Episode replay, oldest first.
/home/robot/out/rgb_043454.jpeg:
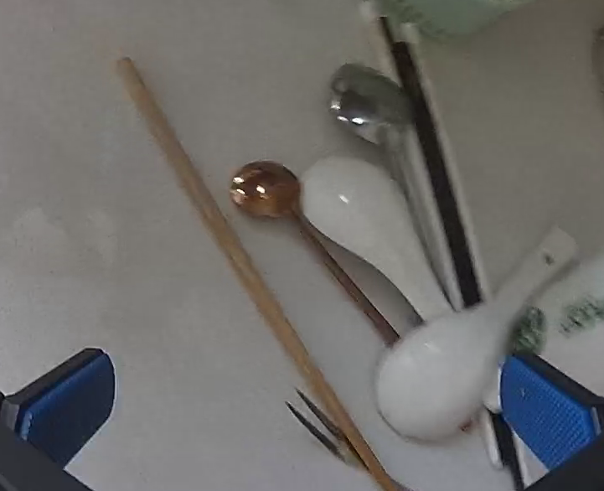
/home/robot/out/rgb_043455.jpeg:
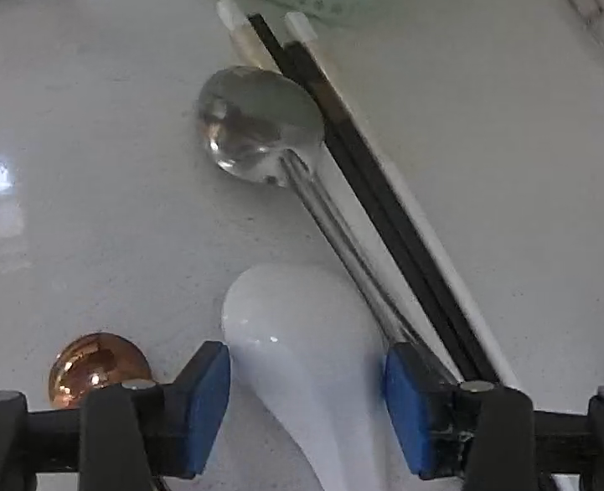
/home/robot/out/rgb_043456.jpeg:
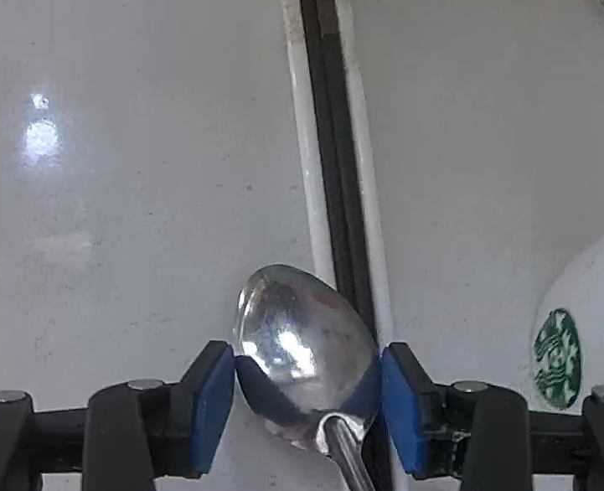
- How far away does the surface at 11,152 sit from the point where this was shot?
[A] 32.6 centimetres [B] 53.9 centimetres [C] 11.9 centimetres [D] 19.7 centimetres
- D
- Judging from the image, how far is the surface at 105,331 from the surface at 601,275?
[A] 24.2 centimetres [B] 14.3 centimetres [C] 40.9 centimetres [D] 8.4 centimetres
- B
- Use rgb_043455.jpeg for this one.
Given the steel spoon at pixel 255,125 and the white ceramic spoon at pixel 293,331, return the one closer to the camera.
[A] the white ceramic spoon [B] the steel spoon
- A
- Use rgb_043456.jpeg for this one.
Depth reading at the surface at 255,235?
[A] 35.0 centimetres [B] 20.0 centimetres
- B
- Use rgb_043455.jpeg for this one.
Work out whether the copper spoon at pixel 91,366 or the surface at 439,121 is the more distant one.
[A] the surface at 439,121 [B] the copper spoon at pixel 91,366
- A
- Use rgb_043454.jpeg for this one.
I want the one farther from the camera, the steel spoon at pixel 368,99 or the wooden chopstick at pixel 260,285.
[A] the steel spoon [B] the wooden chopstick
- A
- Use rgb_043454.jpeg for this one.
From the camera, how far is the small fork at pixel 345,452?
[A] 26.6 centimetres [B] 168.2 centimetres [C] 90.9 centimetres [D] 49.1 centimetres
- A
